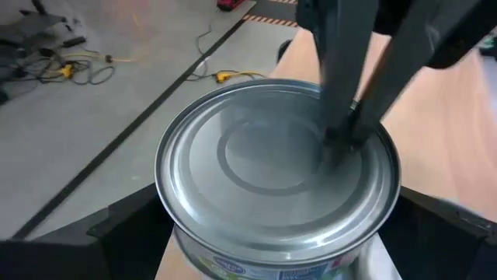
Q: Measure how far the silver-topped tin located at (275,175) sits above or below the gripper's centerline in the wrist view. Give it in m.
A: Up 0.015 meters
